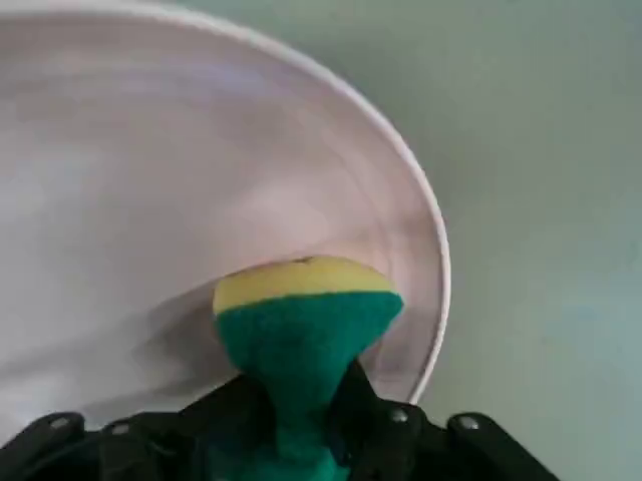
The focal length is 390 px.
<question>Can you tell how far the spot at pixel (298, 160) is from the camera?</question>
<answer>Close to 12.4 centimetres.</answer>
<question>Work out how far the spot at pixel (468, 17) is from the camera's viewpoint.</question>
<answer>The spot at pixel (468, 17) sits about 13.0 centimetres away.</answer>
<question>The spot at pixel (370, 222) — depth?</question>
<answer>That's 13.8 centimetres.</answer>
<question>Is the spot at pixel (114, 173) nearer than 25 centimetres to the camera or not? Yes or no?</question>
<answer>yes</answer>
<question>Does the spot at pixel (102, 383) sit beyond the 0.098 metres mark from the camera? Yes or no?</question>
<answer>yes</answer>
